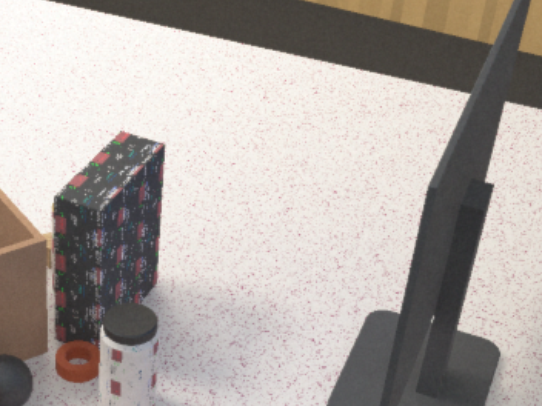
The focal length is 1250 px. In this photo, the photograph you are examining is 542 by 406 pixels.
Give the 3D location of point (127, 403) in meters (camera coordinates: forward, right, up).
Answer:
(1.380, -0.160, -0.225)

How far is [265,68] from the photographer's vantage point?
6.961 ft

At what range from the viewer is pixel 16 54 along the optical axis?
2.082 metres

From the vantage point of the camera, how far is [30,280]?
4.612 feet

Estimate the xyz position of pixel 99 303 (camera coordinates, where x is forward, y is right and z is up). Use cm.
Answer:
(144.3, -20.0, -11.7)

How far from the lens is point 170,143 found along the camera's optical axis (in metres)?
1.899

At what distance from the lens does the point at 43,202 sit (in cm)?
174.0

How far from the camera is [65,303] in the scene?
1465mm

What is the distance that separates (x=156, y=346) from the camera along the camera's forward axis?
135.9cm

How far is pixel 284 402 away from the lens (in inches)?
57.41

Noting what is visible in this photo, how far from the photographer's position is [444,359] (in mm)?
1443

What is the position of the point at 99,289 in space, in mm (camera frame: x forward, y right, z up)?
(1431, -198, -100)
